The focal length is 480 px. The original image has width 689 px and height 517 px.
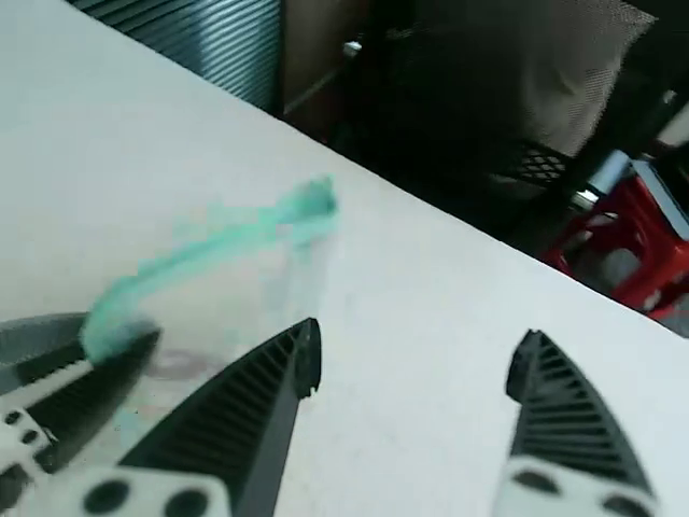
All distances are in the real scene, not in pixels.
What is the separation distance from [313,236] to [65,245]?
0.22m

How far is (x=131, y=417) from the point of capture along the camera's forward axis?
356mm

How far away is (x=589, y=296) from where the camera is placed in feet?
1.65

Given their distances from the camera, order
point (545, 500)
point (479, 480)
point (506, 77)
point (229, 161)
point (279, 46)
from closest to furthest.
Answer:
1. point (545, 500)
2. point (479, 480)
3. point (229, 161)
4. point (506, 77)
5. point (279, 46)

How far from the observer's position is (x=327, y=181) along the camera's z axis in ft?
1.71

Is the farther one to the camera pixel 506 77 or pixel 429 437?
pixel 506 77

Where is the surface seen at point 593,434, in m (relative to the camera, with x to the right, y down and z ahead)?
(0.043, 0.032, 0.088)

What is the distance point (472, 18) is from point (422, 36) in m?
0.09

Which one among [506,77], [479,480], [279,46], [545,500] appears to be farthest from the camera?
[279,46]

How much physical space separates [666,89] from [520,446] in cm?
65.4

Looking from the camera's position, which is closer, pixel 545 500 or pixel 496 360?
pixel 545 500

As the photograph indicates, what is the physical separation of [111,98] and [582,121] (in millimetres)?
639

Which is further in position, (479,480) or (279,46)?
(279,46)

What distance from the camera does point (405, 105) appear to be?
2.735 feet

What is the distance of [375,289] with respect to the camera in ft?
1.50

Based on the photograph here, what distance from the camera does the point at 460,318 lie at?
458mm

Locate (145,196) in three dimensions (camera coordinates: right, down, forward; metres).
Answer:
(-0.200, -0.060, 0.468)

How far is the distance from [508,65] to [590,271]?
83.5cm

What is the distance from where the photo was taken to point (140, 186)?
47.3 cm

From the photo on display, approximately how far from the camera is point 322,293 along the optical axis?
44.3 cm

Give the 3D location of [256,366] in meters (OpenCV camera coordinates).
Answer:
(-0.023, 0.025, 0.112)

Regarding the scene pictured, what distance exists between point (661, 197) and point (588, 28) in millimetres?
548

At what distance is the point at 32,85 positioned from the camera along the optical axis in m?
0.53
